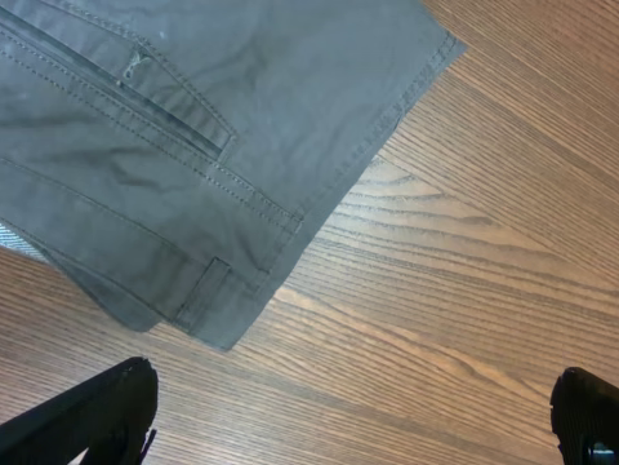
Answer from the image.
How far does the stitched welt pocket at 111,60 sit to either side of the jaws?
left by 5.1 inches
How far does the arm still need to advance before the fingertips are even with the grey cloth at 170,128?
6.4 inches
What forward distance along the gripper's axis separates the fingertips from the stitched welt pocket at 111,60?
6.5 inches
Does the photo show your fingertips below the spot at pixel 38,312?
yes
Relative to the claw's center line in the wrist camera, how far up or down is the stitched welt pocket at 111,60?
up by 2.3 inches
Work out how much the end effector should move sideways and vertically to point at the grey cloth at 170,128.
left by 4.0 inches, up by 0.9 inches
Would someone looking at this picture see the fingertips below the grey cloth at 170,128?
yes
